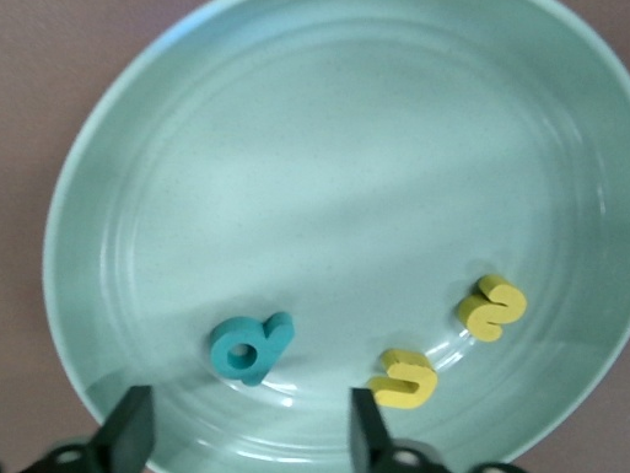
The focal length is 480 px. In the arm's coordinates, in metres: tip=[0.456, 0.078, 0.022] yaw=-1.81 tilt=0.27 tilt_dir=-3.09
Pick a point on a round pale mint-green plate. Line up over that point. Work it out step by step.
Round pale mint-green plate: pixel (405, 125)
Where the gripper would land: (252, 376)
Gap right in the image ~ 0.053 m
Gap up in the image ~ 0.092 m
Image right, in the arm's axes = (cos(yaw), sin(yaw)) = (cos(-1.81), sin(-1.81)) = (-0.237, -0.972)
Image up, in the arm's axes = (-sin(yaw), cos(yaw)) = (0.972, -0.237)
Move = gap right * image right + gap up * image up = 0.053 * (-0.237, -0.972) + 0.092 * (0.972, -0.237) = (0.077, -0.073) m
Target = tip + move = (0.456, 0.078) + (0.077, -0.073) = (0.533, 0.005) m
Length of the move = sqrt(0.077**2 + (-0.073)**2) = 0.106 m
Lined up before the move (within 0.02 m)? 0.106 >= 0.02, so no
